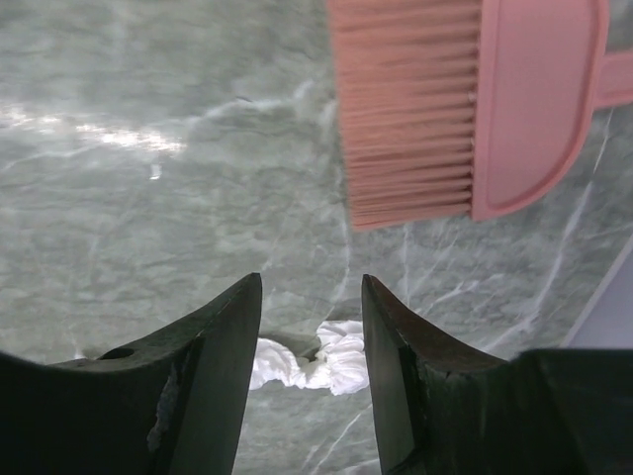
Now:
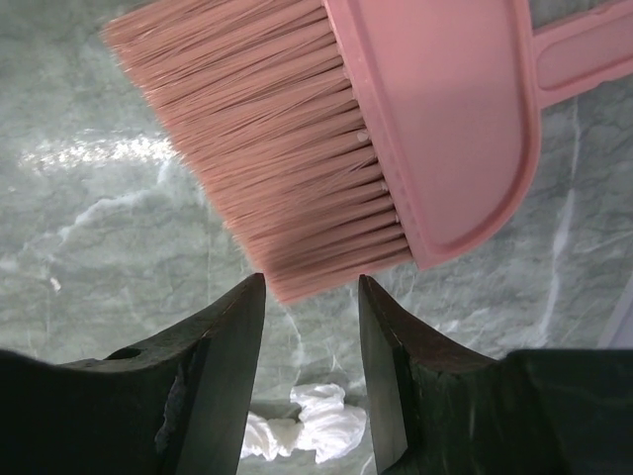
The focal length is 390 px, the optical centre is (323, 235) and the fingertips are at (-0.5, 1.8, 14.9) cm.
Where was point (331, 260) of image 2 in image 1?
[408, 195]
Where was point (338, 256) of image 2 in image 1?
[415, 194]
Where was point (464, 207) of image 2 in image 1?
[519, 174]
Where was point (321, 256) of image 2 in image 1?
[402, 191]
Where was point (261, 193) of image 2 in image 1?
[381, 122]
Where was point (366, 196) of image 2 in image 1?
[455, 146]
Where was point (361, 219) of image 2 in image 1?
[444, 165]
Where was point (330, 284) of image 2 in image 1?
[397, 218]
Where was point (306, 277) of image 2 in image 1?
[382, 207]
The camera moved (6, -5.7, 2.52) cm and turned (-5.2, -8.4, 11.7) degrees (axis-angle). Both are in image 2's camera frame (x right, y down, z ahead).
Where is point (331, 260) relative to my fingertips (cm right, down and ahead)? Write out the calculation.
In image 1: (408, 195)
Lens distortion: small
Corrected for the turn = (408, 195) rotated by (5.2, 8.4, -11.7) degrees = (457, 133)
Shift in y = 133 - 260 = -127 px
Pixels from centre = 133 - 235 = -102 px
Depth = (focal length × move down - pixels from centre × move ahead) / shift = (390 × (-5.7) - (-102) × 2.52) / (-127) = (-2223 - (-257.04)) / (-127) = -1965.96 / (-127) = 15.5 cm
Right of the camera = (x - centre x) × depth / focal length = (331 - 323) × 15.5 / 390 = 0.3 cm
Down from the camera = (y - centre y) × depth / focal length = (260 - 235) × 15.5 / 390 = 1.0 cm
From the fingertips = (right, down, depth) - fingertips = (0.3, 1.0, 15.5) - (-0.5, 1.8, 14.9) = (0.8, -0.8, 0.6) cm
Would the fingertips close on that exact spot? maybe
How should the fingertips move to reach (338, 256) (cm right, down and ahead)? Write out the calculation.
In image 1: (415, 194)
Lens distortion: small
Corrected for the turn = (415, 194) rotated by (5.2, 8.4, -11.7) degrees = (465, 130)
Shift in x = 465 - 338 = 127 px
Pixels from centre = 465 - 323 = 142 px
Depth = (focal length × move right - pixels from centre × move ahead) / shift = (390 × 6 - 142 × 2.52) / 127 = (2340 - 357.84) / 127 = 1982.16 / 127 = 15.6 cm
Right of the camera = (x - centre x) × depth / focal length = (338 - 323) × 15.6 / 390 = 0.6 cm
Down from the camera = (y - centre y) × depth / focal length = (256 - 235) × 15.6 / 390 = 0.8 cm
From the fingertips = (right, down, depth) - fingertips = (0.6, 0.8, 15.6) - (-0.5, 1.8, 14.9) = (1.1, -1.0, 0.7) cm
Would the fingertips close on that exact spot? maybe
